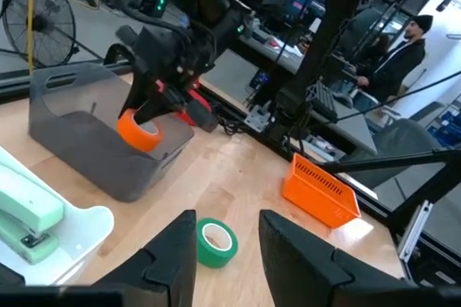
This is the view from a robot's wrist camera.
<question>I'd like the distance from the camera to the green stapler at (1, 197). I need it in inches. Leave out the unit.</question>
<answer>10.2</answer>
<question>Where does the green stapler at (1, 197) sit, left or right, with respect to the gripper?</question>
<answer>left</answer>
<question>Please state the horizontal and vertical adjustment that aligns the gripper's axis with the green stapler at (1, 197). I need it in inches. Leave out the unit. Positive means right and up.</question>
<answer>(-7.0, -2.3)</answer>
